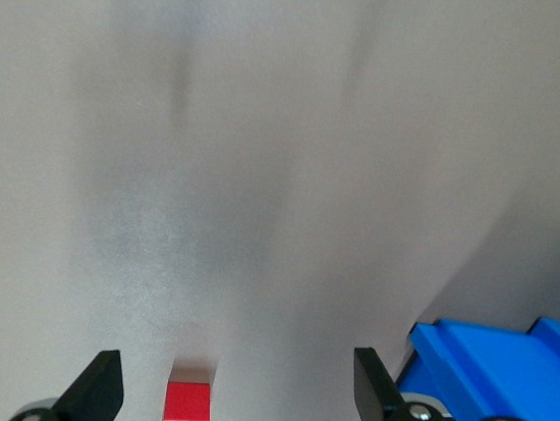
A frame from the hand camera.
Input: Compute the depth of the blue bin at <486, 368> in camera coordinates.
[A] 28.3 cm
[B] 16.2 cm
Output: A
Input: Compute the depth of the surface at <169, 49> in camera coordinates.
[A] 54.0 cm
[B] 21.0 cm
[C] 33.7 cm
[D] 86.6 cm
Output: B
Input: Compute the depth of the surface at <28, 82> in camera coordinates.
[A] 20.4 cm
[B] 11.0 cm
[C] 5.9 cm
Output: A
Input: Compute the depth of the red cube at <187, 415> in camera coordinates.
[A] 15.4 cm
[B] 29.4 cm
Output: B
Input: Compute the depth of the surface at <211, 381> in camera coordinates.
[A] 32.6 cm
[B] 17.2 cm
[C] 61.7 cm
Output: A
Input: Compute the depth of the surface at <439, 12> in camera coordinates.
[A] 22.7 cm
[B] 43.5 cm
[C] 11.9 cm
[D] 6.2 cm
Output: A
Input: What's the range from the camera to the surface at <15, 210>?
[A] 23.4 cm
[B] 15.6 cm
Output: A
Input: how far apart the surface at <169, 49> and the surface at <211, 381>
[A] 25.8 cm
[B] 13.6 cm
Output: A
